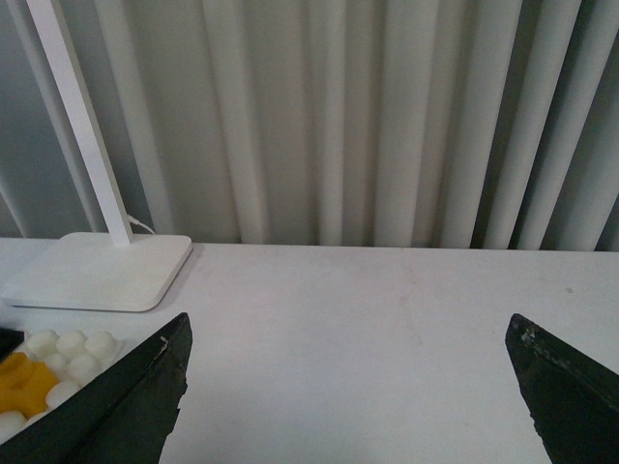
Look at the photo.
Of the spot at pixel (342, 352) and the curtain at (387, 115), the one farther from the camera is the curtain at (387, 115).
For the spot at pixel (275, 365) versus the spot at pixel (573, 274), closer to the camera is the spot at pixel (275, 365).
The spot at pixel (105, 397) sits seven centimetres from the camera.
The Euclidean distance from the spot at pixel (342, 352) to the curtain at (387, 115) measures thirty-one centimetres.
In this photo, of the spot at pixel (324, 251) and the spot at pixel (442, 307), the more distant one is the spot at pixel (324, 251).
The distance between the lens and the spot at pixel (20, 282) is fifty-one centimetres.
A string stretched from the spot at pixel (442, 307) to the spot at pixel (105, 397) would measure forty-five centimetres.
